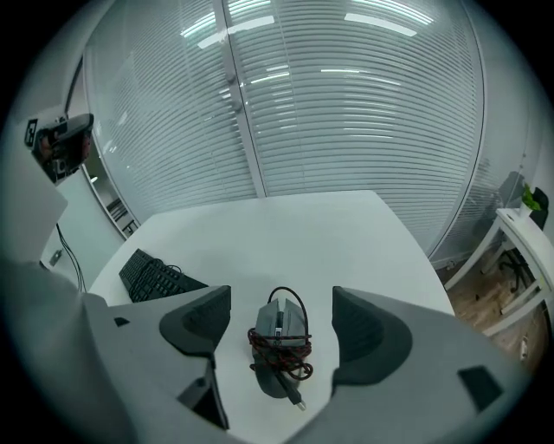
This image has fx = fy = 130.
lens-to-point (x=254, y=173) distance (m):
0.387
point (x=355, y=294) camera range (m):
0.062
depth to point (x=288, y=107) (m):
0.279
point (x=355, y=294) to point (x=314, y=232) dist (m):
0.204
point (x=318, y=192) or point (x=337, y=218) in front:
point (x=337, y=218)
point (x=314, y=232) vs point (x=239, y=139) farther:
point (x=239, y=139)
point (x=318, y=192)–point (x=288, y=107) distance (m):
0.254
